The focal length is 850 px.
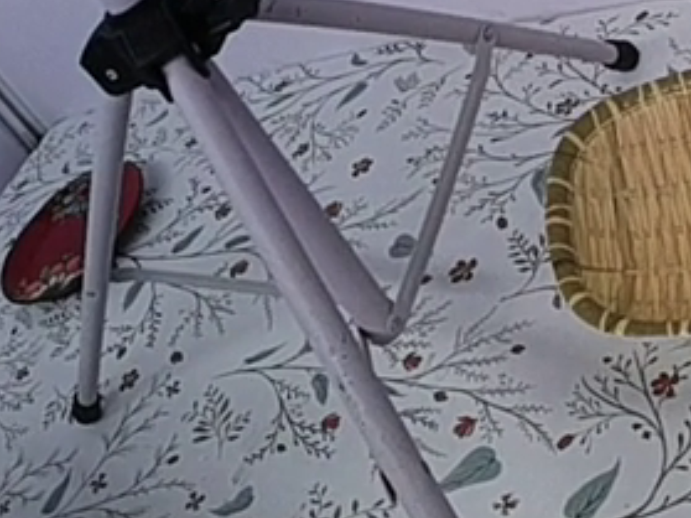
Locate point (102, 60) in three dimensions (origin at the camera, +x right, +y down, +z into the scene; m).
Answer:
(-0.085, -0.070, 0.284)

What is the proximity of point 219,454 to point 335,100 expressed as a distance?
308mm

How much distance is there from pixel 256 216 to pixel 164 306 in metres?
0.341

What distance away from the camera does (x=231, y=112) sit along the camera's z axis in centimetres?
27.3

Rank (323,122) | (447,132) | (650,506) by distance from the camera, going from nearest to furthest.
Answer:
(650,506)
(447,132)
(323,122)

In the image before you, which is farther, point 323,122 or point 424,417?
point 323,122

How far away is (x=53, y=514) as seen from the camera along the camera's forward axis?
49.2 cm

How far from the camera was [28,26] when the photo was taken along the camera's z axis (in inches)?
32.28

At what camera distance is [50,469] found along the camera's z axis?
522 millimetres

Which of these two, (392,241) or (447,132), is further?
(447,132)

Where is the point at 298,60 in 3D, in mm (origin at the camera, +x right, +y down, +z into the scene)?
(-40, -172, 719)

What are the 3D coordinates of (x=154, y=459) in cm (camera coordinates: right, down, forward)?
(-11.2, 11.9, 48.2)

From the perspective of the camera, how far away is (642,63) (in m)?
0.498

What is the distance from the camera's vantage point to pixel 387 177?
553mm

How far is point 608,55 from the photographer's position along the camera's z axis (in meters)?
0.480

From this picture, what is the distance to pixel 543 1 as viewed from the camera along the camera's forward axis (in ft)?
1.883

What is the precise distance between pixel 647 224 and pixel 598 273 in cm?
4.6

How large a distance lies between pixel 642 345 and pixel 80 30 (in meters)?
0.641

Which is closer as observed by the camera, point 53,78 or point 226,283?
point 226,283

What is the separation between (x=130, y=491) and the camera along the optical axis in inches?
18.61

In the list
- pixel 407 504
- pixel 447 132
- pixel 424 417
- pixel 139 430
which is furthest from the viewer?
pixel 447 132

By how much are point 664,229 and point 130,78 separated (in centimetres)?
26.4

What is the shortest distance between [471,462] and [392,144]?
0.852 feet
